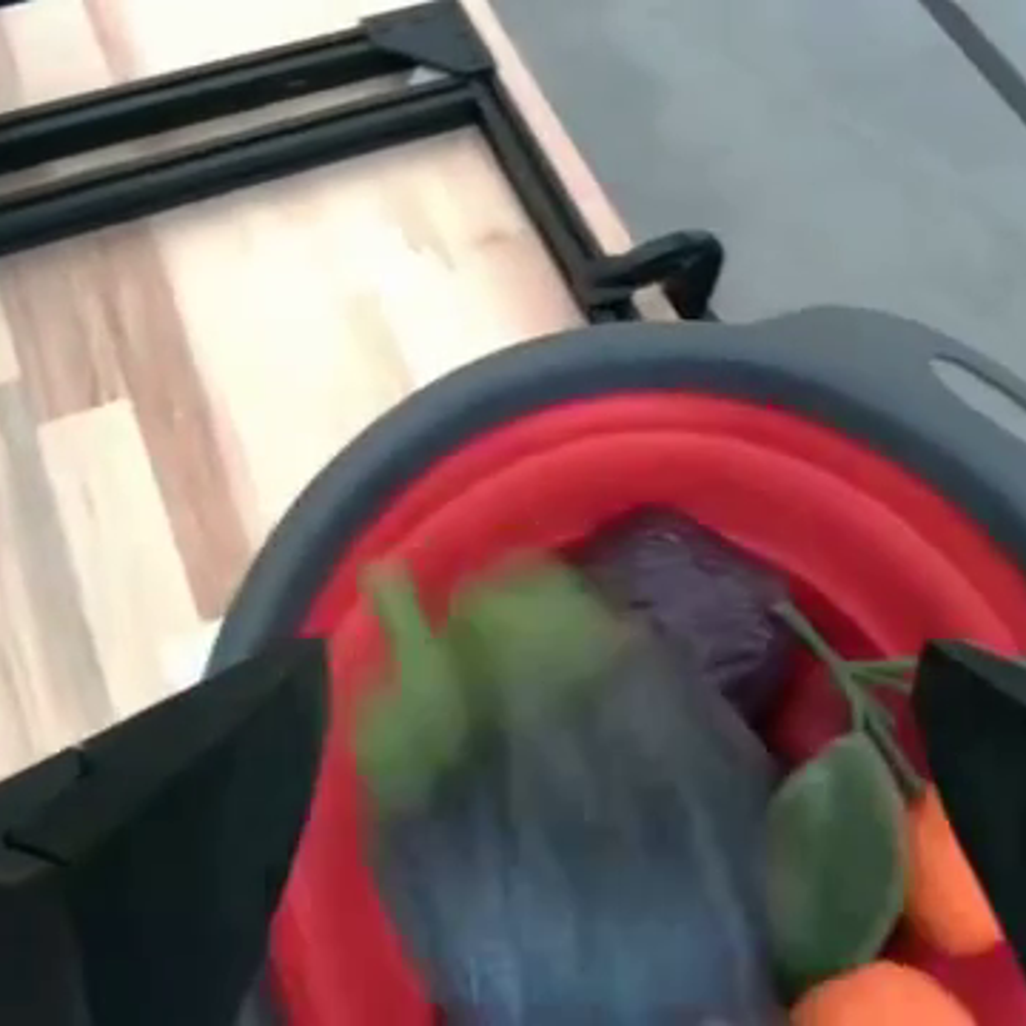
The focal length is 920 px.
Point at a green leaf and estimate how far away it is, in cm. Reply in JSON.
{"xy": [833, 813], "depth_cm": 18.0}
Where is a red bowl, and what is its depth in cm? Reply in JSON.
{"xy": [902, 574], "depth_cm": 22.4}
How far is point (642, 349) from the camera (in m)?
0.213
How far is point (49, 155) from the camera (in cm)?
48.6
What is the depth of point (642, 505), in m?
0.228
